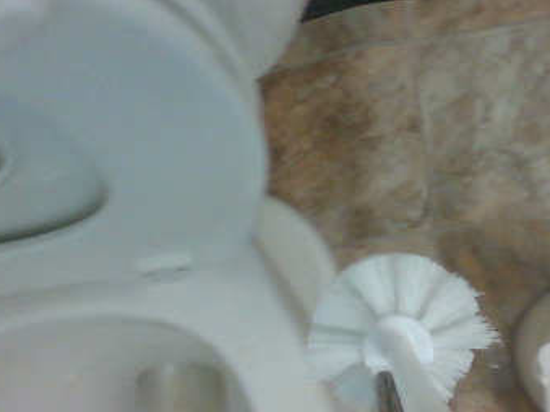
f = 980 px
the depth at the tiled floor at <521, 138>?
That's 36.7 inches.

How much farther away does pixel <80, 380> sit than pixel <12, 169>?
Roughly 12.4 inches.

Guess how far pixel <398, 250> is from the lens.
37.0 inches.

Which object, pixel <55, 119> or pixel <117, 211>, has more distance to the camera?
pixel <117, 211>

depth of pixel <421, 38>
The camera is 38.4 inches from pixel <421, 38>.

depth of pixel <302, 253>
Depth: 37.1 inches.

